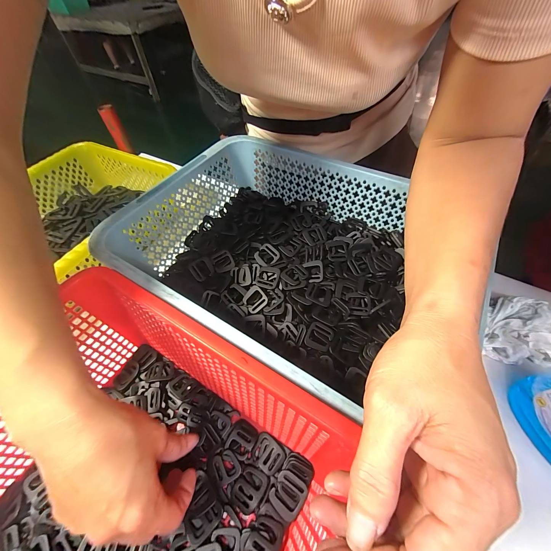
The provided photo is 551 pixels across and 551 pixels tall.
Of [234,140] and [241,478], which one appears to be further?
[234,140]

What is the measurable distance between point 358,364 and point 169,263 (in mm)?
293

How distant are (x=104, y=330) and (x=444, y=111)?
395 mm

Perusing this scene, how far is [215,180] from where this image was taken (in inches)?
15.31

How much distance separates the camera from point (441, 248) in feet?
0.539

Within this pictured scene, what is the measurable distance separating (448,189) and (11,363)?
324 mm

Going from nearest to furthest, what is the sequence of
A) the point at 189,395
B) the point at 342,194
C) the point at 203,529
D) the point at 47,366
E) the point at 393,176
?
the point at 47,366 → the point at 203,529 → the point at 189,395 → the point at 393,176 → the point at 342,194

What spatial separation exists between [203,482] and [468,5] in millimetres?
425

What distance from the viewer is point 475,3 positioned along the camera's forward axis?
15.4cm

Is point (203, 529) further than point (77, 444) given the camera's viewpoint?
Yes

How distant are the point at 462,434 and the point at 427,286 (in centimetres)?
8.0

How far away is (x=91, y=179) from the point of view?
0.497 metres

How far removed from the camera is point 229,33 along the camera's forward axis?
188mm

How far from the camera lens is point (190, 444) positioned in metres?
0.223

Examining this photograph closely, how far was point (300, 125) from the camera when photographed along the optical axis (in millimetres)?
336

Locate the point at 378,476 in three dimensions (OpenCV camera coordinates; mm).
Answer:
(43, 85, 103)

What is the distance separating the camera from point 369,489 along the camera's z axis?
104 mm

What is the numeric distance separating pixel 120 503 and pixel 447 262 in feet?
0.829

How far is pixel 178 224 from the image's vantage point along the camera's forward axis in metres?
0.466

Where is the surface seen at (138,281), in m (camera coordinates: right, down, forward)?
(-0.130, 0.006, 0.232)

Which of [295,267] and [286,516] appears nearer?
[286,516]

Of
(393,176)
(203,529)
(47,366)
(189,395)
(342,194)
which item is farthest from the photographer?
(342,194)

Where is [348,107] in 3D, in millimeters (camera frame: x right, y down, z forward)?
(68, -158, 228)
